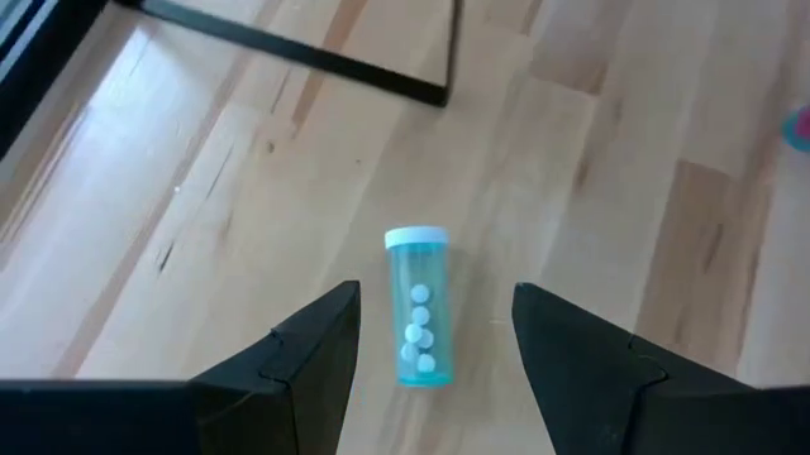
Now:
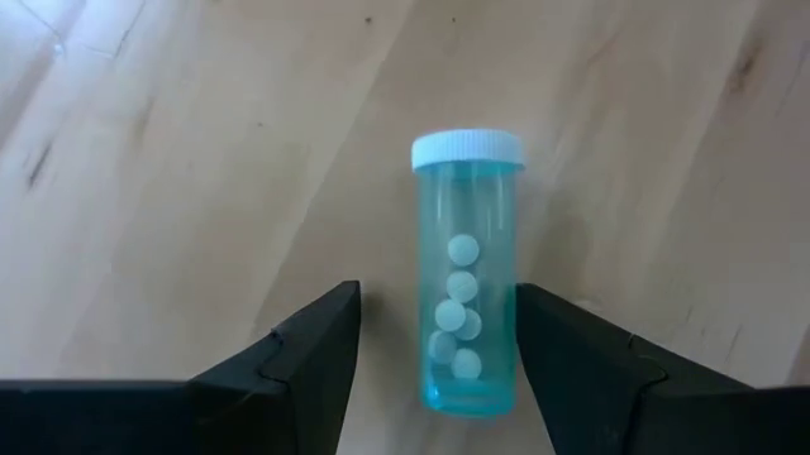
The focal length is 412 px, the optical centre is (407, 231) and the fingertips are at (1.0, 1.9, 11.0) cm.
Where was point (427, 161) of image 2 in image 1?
[393, 244]
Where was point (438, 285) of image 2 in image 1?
[406, 315]
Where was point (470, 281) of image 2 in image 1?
[424, 312]
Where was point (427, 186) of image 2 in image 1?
[394, 258]
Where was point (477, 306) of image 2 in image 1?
[429, 327]
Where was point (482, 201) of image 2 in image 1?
[426, 266]
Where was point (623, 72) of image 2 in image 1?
[510, 182]
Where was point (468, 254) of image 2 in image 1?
[423, 296]
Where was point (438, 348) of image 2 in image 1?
[407, 353]
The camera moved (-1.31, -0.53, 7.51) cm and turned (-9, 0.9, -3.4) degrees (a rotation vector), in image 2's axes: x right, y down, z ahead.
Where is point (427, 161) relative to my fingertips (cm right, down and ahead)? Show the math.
In image 1: (393, 244)
Lens distortion: small
Corrected for the turn = (393, 244) rotated by (9, -0.9, 3.4) degrees = (388, 178)
Disparity in x = 388 - 427 = -39 px
Pixels from centre = 388 - 407 = -19 px
Depth = (focal length · move right - pixels from centre · move ahead) / disparity = (412 · (-1.31) - (-19) · 7.51) / (-39) = (-539.72 - (-142.69)) / (-39) = -397.03 / (-39) = 10.2 cm
Right of the camera = (x - centre x) · depth / focal length = (427 - 407) · 10.2 / 412 = 0.5 cm
Down from the camera = (y - centre y) · depth / focal length = (161 - 231) · 10.2 / 412 = -1.7 cm
From the fingertips = (right, down, depth) - fingertips = (0.5, -1.7, 10.2) - (1.0, 1.9, 11.0) = (-0.5, -3.6, -0.8) cm
Between the fingers? no
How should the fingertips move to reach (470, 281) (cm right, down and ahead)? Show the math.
In image 1: (424, 312)
Lens distortion: small
Corrected for the turn = (424, 312) rotated by (9, -0.9, 3.4) degrees = (414, 247)
Disparity in x = 414 - 470 = -56 px
Pixels from centre = 414 - 407 = 7 px
Depth = (focal length · move right - pixels from centre · move ahead) / disparity = (412 · (-1.31) - 7 · 7.51) / (-56) = (-539.72 - 52.57) / (-56) = -592.29 / (-56) = 10.6 cm
Right of the camera = (x - centre x) · depth / focal length = (470 - 407) · 10.6 / 412 = 1.6 cm
Down from the camera = (y - centre y) · depth / focal length = (281 - 231) · 10.6 / 412 = 1.3 cm
From the fingertips = (right, down, depth) - fingertips = (1.6, 1.3, 10.6) - (1.0, 1.9, 11.0) = (0.6, -0.6, -0.4) cm
Between the fingers? yes
